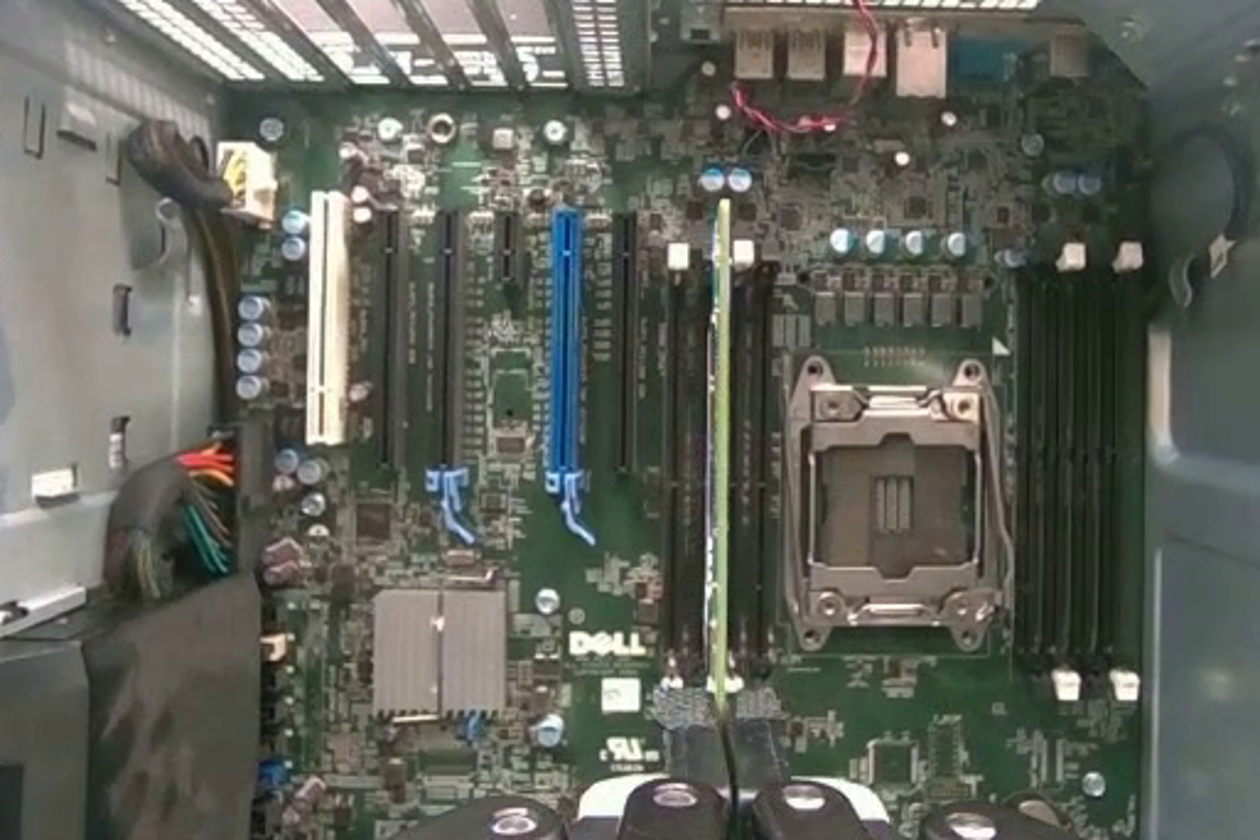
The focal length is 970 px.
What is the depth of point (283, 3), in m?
0.262
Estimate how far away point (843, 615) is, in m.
0.337
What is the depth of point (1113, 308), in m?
0.342
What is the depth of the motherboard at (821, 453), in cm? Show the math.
Physical size ≈ 30.4 cm
Edge pixels: (274, 471), (1139, 443)
Size in pixels = √((1139 - 274)² + (471 - 443)²) = 865 px
Distance = focal length × physical size / size in pixels = 970 × 30.4 / 865 = 34.1 cm
